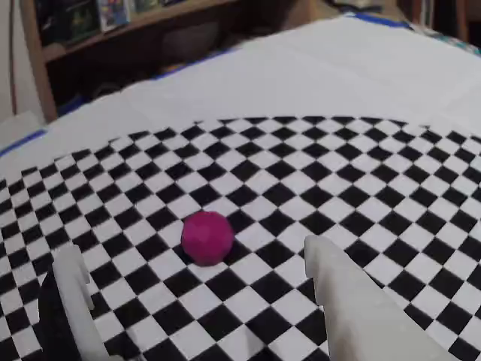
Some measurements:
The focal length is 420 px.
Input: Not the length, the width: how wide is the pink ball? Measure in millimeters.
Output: 32 millimeters
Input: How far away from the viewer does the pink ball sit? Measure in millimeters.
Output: 248 millimeters
